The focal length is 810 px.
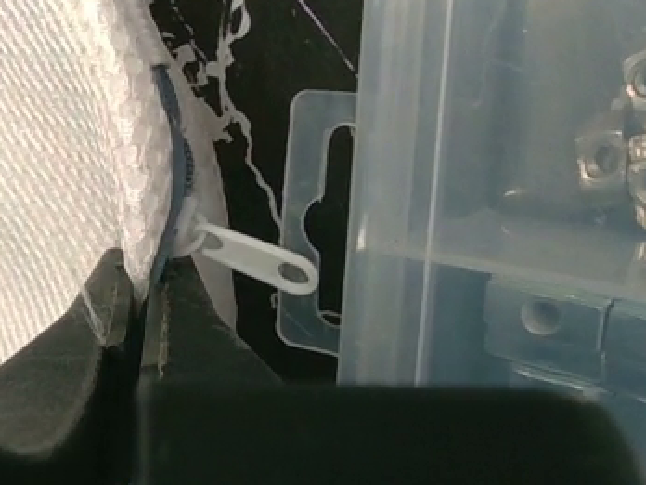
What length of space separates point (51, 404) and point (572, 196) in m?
0.092

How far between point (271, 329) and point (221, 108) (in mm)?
51

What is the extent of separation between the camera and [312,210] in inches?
5.08

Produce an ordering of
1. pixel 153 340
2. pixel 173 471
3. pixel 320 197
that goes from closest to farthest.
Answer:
1. pixel 173 471
2. pixel 153 340
3. pixel 320 197

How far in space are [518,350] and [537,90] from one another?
4.3 centimetres

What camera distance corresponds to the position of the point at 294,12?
167 millimetres

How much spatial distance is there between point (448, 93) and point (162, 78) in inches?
1.60

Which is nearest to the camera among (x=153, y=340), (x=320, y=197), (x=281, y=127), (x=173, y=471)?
(x=173, y=471)

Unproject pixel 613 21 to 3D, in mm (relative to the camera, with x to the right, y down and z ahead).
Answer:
(44, -34, 130)

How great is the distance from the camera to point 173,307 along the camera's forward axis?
0.108 meters

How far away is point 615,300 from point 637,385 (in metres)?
0.013

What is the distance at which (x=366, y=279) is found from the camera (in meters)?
0.118

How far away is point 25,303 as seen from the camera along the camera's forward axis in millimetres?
183

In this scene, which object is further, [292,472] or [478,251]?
[478,251]

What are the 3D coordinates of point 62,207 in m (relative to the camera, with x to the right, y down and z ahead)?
(-0.055, -0.007, 0.163)

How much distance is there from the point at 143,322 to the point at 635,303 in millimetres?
76

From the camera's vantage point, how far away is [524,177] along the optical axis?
0.458 ft

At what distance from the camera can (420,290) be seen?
11.4cm

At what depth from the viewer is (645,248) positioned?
0.433 ft

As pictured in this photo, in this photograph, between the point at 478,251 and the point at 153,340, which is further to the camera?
the point at 478,251

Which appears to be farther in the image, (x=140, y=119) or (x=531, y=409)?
(x=140, y=119)

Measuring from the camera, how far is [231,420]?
3.4 centimetres

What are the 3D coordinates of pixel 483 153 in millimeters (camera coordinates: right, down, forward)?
(27, -16, 143)
